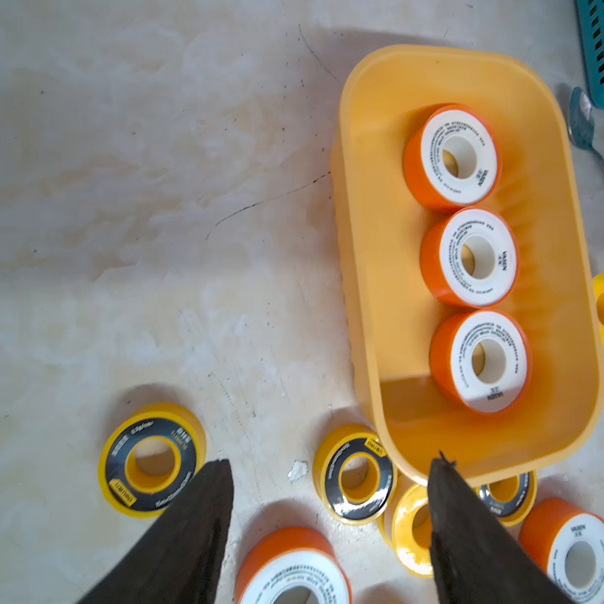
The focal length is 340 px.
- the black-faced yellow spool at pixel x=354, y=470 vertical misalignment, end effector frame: Down 4.6 inches.
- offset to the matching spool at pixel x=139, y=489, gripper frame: Left 3.9 inches; down 3.4 inches; forward 2.3 inches.
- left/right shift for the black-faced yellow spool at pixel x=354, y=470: Right 0.9 inches.
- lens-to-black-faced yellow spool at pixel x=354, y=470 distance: 9.1 inches.
